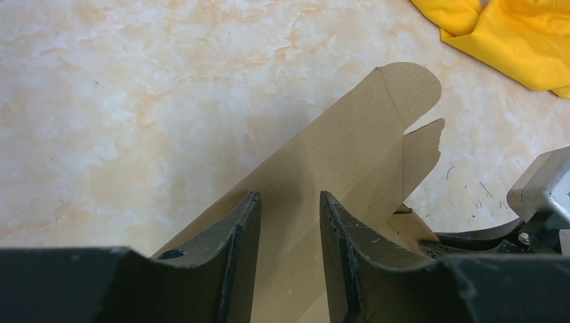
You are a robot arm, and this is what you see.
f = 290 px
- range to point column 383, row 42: 35.1 cm
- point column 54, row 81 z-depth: 25.9 cm
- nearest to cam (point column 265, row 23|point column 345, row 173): point column 345, row 173
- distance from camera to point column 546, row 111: 39.6 cm
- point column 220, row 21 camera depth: 30.7 cm
